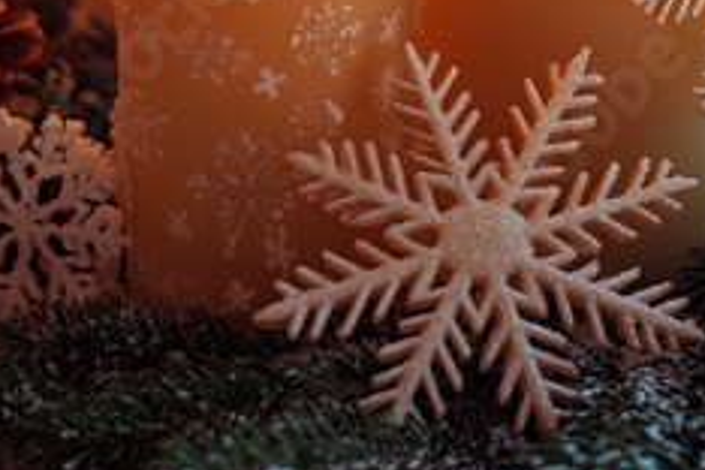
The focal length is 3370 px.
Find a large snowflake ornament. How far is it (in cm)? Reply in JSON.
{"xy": [483, 245], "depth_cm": 61.1}
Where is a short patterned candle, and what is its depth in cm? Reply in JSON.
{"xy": [251, 16], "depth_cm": 62.0}
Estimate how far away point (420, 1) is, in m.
0.657
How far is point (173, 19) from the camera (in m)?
0.624
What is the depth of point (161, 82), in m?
0.630
